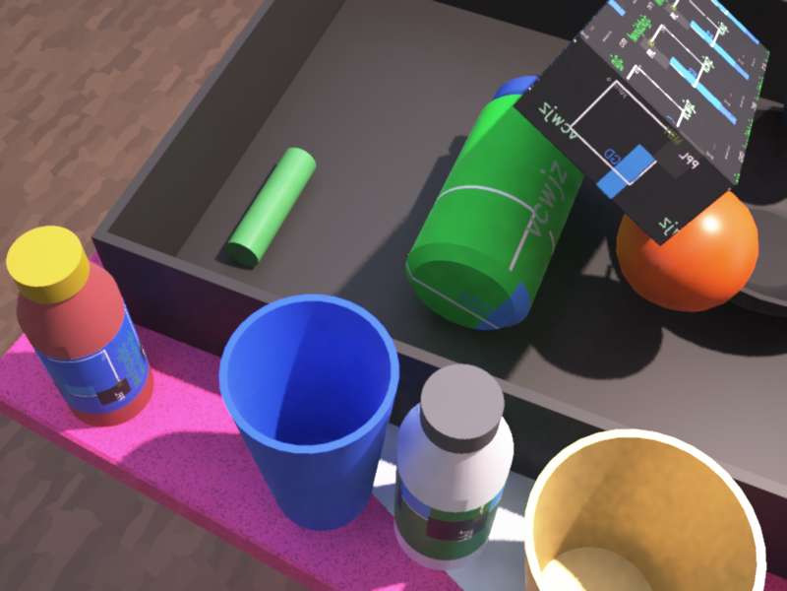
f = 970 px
The box at 653,106 and the bottle at 452,468 are 153 millimetres apart.
From the cylinder at 271,207 to the jar at 494,220 it is 131 millimetres.
The distance between the lens and the bottle at 452,468 is 360 millimetres.
The jar at 494,220 is at a depth of 468 millimetres.
From the look of it, the box at 653,106 is 360 millimetres from the camera.
The cylinder at 271,207 appears at a camera distance of 529 millimetres.
The range from the camera to the spot at 751,240 is 432 millimetres.
The distance from the camera to the spot at 47,486 comes out to 1111 millimetres.
